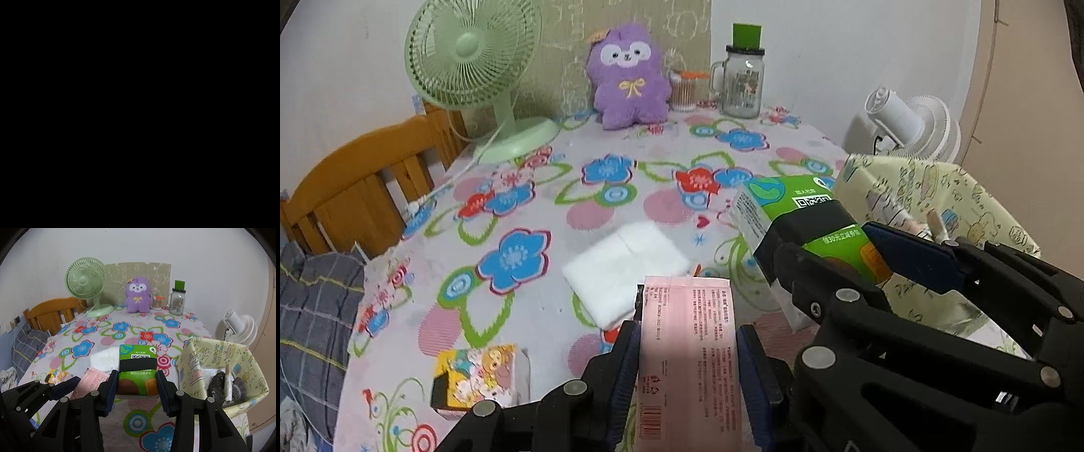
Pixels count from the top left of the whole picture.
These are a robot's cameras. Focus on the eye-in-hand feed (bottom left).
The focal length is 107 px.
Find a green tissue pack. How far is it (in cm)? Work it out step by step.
Position in the image: (138, 371)
Edge pixels: (117, 369), (156, 371)
Size in the image = sqrt((156 - 117)**2 + (371 - 369)**2) = 39 px
True size ~ 4.5 cm
Distance = focal length * true size / size in the image = 107 * 4.5 / 39 = 12.3 cm
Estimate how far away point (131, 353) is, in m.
0.14
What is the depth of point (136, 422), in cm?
15.9
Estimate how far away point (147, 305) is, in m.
0.52
